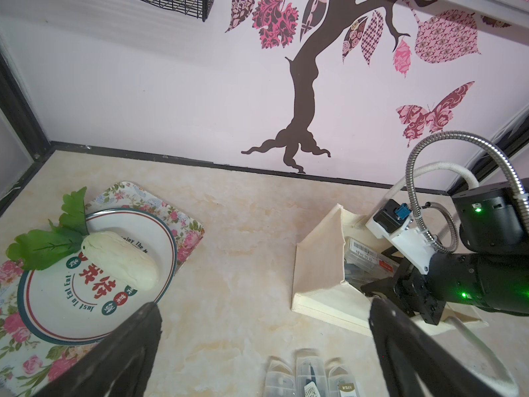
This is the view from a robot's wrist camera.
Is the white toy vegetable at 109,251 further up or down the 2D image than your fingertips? up
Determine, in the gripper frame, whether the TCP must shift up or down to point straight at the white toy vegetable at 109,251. down
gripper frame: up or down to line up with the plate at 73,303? down
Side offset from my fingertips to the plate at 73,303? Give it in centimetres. left by 26.4 centimetres
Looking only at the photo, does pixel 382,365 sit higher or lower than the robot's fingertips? lower
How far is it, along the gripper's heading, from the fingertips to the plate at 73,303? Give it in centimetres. approximately 14.8 centimetres
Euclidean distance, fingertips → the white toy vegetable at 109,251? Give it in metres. approximately 0.318 metres
